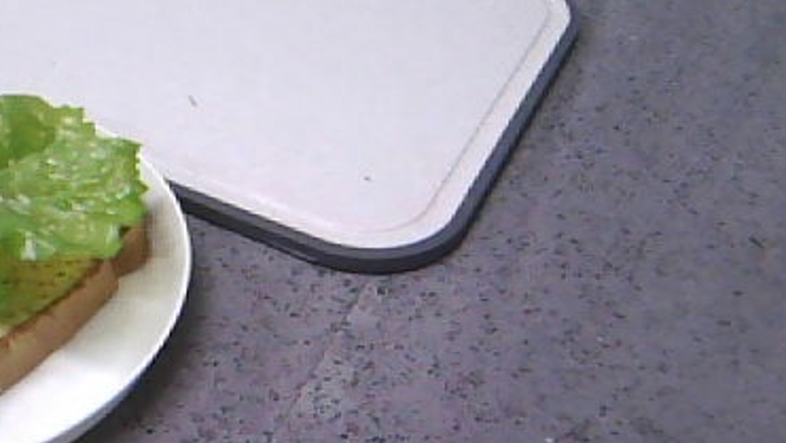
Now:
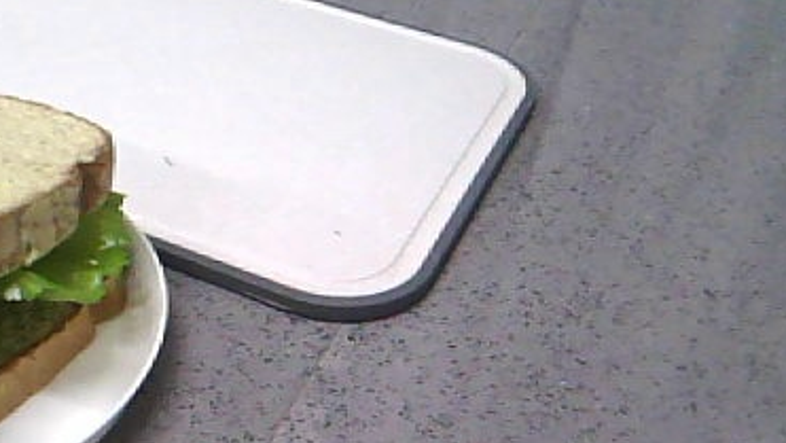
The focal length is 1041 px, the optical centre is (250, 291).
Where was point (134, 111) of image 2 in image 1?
[158, 45]
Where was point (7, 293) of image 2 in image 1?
[22, 253]
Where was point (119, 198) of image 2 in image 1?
[136, 147]
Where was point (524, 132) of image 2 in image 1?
[566, 65]
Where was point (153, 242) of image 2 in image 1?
[175, 190]
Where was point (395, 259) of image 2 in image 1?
[427, 207]
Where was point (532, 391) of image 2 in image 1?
[567, 347]
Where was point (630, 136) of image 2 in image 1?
[678, 68]
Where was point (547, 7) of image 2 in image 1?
out of view
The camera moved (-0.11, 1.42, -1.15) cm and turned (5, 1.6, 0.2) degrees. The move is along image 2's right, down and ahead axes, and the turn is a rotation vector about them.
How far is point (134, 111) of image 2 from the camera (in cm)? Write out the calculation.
Same point in image 1: (158, 45)
Lens distortion: small
Without the rotation = (158, 45) rotated by (-5, -1.6, -0.2) degrees = (130, 139)
Disparity in y = 139 - 111 = 28 px
Pixels from centre = 139 - 291 = -152 px
Depth = (focal length × move down - pixels from centre × move ahead) / disparity = (1041 × 1.42 - (-152) × (-1.15)) / 28 = (1478.22 - 174.8) / 28 = 1303.42 / 28 = 46.6 cm
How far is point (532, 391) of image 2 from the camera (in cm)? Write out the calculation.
Same point in image 1: (567, 347)
Lens distortion: small
Without the rotation = (567, 347) rotated by (-5, -1.6, -0.2) degrees = (538, 437)
Disparity in y = 437 - 391 = 46 px
Pixels from centre = 437 - 291 = 146 px
Depth = (focal length × move down - pixels from centre × move ahead) / disparity = (1041 × 1.42 - 146 × (-1.15)) / 46 = (1478.22 - (-167.9)) / 46 = 1646.12 / 46 = 35.8 cm
